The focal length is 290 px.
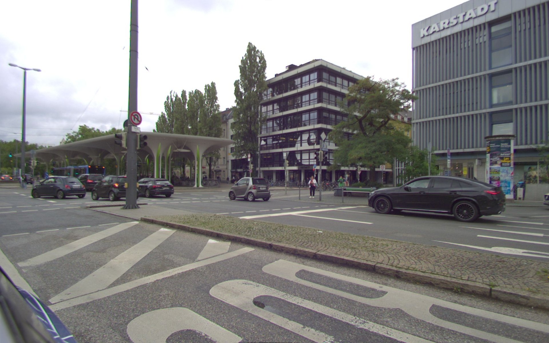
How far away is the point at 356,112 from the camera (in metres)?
25.0

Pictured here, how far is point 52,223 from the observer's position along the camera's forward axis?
875 cm

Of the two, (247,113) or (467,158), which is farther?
(247,113)

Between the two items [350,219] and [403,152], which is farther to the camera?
[403,152]

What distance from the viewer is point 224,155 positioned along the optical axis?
76.6 metres

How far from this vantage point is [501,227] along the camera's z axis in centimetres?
872

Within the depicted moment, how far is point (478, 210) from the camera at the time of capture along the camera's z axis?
9577 millimetres

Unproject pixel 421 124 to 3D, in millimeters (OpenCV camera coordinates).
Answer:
(18816, -5522, 35419)

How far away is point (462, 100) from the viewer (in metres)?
32.4

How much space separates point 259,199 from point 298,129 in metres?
37.5

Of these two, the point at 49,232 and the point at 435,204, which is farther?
the point at 435,204

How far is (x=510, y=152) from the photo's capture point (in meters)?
17.5

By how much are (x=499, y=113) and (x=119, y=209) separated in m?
35.7

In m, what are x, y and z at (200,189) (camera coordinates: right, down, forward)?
(-9.65, 2.47, 39.19)

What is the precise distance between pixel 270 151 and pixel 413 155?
1517 inches

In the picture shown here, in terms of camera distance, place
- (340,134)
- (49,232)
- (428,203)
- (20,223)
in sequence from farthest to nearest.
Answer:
(340,134), (428,203), (20,223), (49,232)

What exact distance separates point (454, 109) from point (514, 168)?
59.9 feet

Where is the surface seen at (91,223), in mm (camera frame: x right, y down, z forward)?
(-5442, 1560, 8693)

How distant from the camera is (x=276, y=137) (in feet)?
199

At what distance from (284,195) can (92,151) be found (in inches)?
1662

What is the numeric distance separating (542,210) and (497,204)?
747cm

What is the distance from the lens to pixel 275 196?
1831cm

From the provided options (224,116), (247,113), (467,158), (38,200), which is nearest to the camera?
(38,200)
